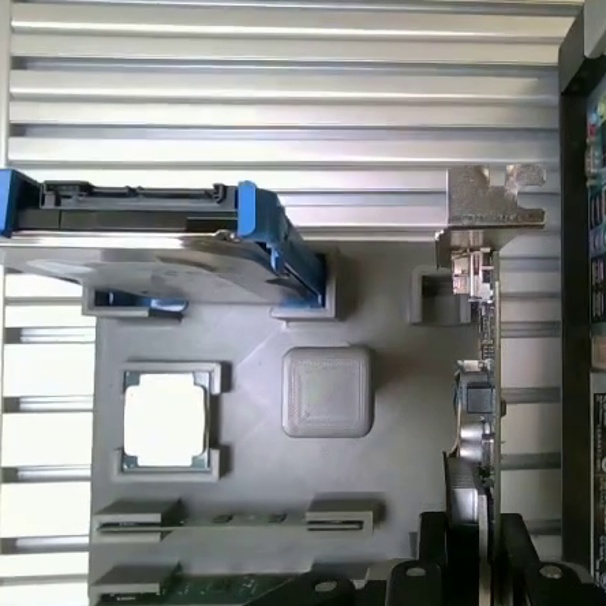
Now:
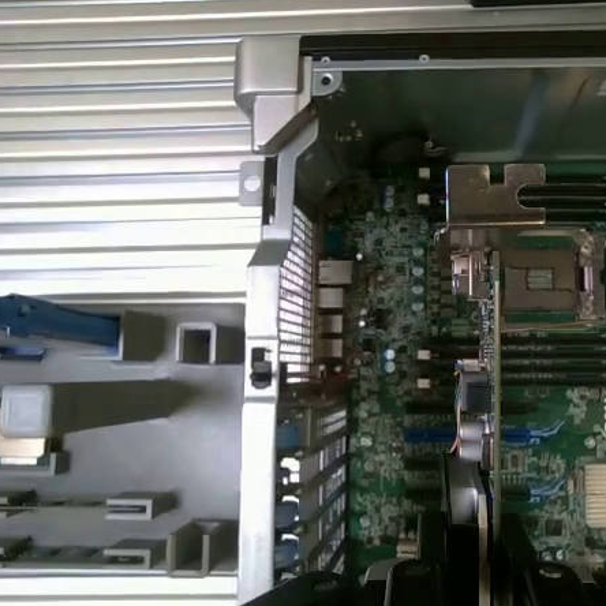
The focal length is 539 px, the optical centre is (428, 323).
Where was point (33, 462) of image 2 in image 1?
[187, 462]
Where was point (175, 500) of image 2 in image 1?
[384, 509]
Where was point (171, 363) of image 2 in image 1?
[377, 324]
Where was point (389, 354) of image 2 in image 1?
out of view
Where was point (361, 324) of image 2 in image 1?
out of view
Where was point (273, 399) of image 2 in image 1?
out of view
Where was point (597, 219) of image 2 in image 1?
out of view
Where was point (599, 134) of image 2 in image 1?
out of view
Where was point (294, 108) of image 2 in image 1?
out of view
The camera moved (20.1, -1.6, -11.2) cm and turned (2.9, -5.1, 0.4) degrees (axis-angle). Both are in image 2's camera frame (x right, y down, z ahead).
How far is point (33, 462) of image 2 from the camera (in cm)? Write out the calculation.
In image 1: (187, 462)
Lens distortion: too large to triangulate
Depth by eye ≈ 41.2 cm
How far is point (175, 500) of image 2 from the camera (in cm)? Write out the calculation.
In image 1: (384, 509)
Lens distortion: small
Without the rotation = (384, 509) rotated by (-2.9, 5.1, -0.4) degrees = (433, 540)
Parallax in x = 433 - 175 = 258 px
Pixels from centre = 433 - 428 = 5 px
Depth = (focal length × move right - pixels from centre × move ahead) / parallax = (539 × 20.1 - 5 × (-11.2)) / 258 = (10833.9 - (-56)) / 258 = 10889.9 / 258 = 42.2 cm
